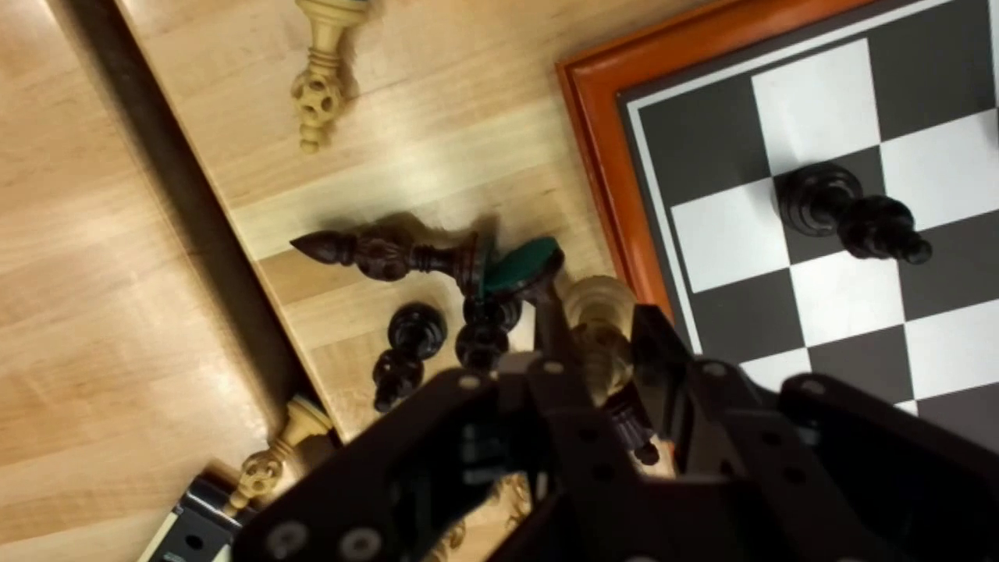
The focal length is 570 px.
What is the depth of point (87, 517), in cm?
34.5
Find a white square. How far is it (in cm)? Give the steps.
Location: (816, 104)
Endpoints: (804, 58), (833, 156)
Apparent span = sqrt((833 - 804)**2 + (156 - 58)**2) = 102 px
Real span ~ 3.8 cm
Distance = focal length * real span / apparent span = 570 * 3.8 / 102 = 21.2 cm
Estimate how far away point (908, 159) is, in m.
0.21
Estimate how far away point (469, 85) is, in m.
0.23
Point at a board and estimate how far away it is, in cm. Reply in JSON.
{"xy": [862, 92], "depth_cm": 20.6}
